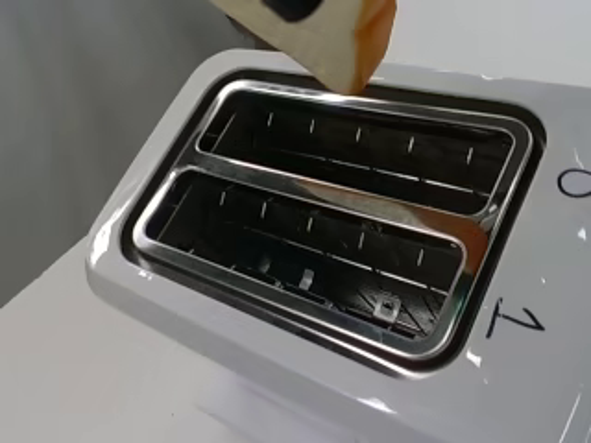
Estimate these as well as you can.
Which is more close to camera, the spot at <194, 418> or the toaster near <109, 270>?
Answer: toaster near <109, 270>
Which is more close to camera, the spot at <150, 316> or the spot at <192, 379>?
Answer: spot at <150, 316>
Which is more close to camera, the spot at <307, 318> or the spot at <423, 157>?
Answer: spot at <307, 318>
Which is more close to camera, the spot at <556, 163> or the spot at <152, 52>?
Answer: spot at <556, 163>
